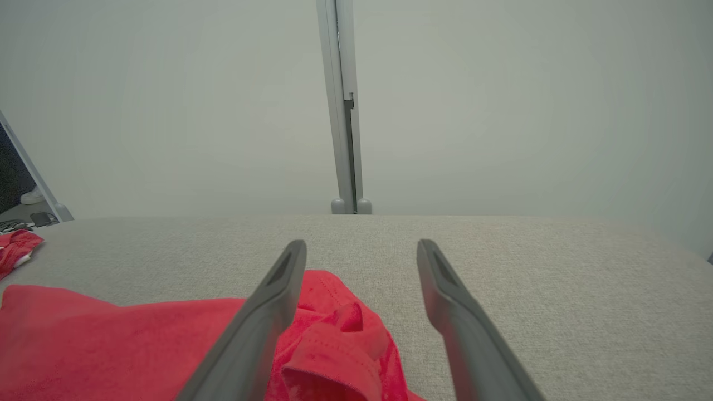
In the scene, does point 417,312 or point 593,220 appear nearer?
point 417,312

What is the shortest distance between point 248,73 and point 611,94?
0.789 m

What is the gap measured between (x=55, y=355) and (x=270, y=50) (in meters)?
0.629

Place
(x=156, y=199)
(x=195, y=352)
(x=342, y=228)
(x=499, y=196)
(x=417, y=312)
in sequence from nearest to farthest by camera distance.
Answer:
(x=195, y=352)
(x=417, y=312)
(x=342, y=228)
(x=499, y=196)
(x=156, y=199)

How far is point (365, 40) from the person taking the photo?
56.3cm

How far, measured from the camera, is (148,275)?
1.030 feet

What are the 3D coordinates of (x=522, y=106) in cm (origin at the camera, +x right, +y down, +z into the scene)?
(36.1, -25.2, 58.5)

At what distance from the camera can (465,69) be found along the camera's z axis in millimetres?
565

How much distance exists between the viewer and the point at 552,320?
0.757ft

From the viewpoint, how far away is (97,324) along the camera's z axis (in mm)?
189

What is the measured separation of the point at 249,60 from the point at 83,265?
51.0 centimetres

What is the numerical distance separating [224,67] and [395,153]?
44.5cm

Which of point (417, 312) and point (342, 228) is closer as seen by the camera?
point (417, 312)

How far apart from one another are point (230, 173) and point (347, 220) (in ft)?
1.663

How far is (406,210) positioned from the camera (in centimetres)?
75.6

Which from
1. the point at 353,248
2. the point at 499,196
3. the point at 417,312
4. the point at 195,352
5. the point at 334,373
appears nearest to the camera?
the point at 334,373

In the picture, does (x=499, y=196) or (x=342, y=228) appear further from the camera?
(x=499, y=196)

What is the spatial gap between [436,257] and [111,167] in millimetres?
1053

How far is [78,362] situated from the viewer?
17.1 centimetres

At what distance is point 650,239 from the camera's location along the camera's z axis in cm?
33.3

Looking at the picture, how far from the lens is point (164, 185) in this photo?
81.4 cm

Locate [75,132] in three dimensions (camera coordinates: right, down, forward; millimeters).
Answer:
(-803, -258, 753)

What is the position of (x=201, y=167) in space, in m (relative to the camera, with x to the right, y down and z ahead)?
(-0.432, -0.155, 0.766)
